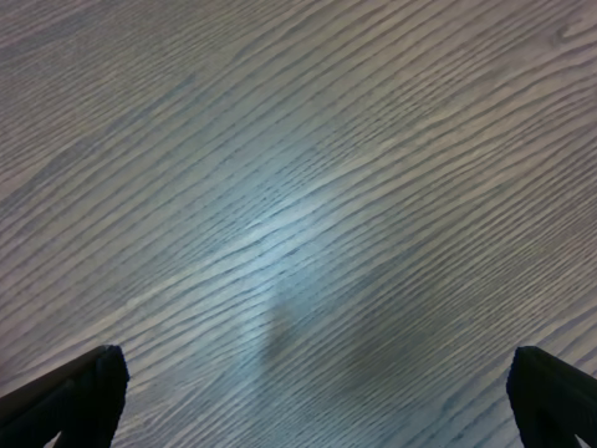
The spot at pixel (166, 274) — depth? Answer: It's roughly 27.7 cm from the lens.
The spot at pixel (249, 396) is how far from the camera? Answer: That's 26.3 cm.
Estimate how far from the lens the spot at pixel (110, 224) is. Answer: It's roughly 28.4 cm from the lens.
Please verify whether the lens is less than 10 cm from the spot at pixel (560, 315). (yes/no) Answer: No
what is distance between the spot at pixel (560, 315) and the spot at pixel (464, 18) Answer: My estimate is 22.2 cm.
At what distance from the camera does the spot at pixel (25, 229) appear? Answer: The depth is 28.7 cm.
